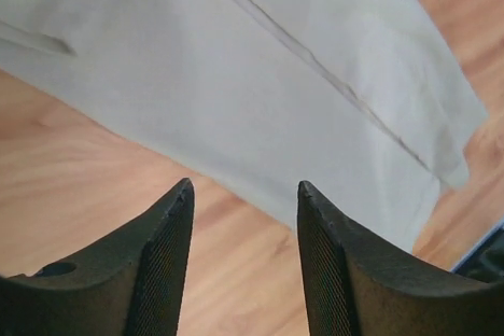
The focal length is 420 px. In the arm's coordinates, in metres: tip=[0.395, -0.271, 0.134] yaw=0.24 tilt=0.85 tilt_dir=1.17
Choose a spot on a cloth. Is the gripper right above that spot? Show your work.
Cloth: at (232, 19)
Going straight down, the gripper lands at: (128, 134)
Gap right in the image ≈ 0.071 m
Gap up in the image ≈ 0.068 m
Image right, in the arm's axes = (cos(yaw), sin(yaw)) = (cos(0.24), sin(0.24)) = (0.971, 0.238)
Image up, in the arm's axes = (-sin(yaw), cos(yaw)) = (-0.238, 0.971)
Move = gap right × image right + gap up × image up = 0.071 × (0.971, 0.238) + 0.068 × (-0.238, 0.971) = (0.053, 0.083) m
Target = tip + move = (0.395, -0.271) + (0.053, 0.083) = (0.448, -0.188) m
Distance to move = √(0.053² + 0.083²) = 0.098 m
Lined up (within 0.02 m)? 0.098 ≥ 0.02, so no
